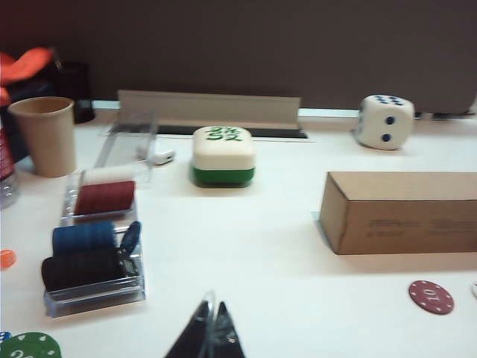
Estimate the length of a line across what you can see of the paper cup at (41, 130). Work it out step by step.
Physical span ~ 10.6 cm
Edge pixels: (41, 97), (43, 176)
Apparent span = sqrt((43 - 41)**2 + (176 - 97)**2) = 79 px
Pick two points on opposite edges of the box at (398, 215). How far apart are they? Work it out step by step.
Physical span ~ 9.0 cm
Edge pixels: (398, 171), (398, 253)
Apparent span = 253 - 171 = 82 px
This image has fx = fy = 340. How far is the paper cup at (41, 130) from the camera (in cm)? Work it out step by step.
Depth = focal length * physical span / apparent span = 340 * 10.6 / 79 = 45.6 cm
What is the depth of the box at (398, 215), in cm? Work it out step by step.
Depth = focal length * physical span / apparent span = 340 * 9.0 / 82 = 37.3 cm
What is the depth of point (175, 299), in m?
0.29
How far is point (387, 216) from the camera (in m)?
0.34
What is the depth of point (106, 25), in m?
0.62
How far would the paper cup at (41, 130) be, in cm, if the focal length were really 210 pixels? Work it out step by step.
Depth = focal length * physical span / apparent span = 210 * 10.6 / 79 = 28.2 cm
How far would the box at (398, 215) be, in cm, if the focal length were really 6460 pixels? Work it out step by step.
Depth = focal length * physical span / apparent span = 6460 * 9.0 / 82 = 709.0 cm
